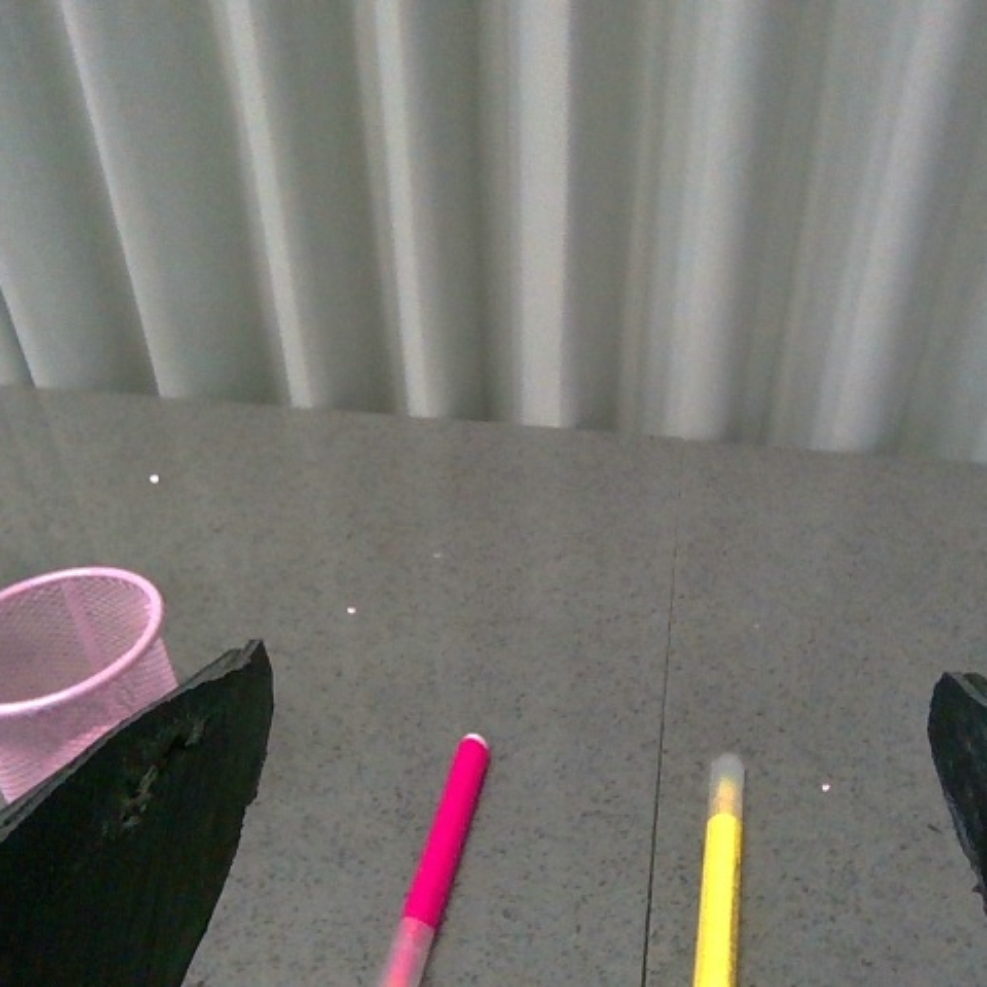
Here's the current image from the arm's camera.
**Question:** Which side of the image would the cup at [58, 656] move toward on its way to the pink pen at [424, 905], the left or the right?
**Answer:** right

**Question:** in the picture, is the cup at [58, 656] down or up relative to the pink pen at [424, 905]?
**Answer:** up

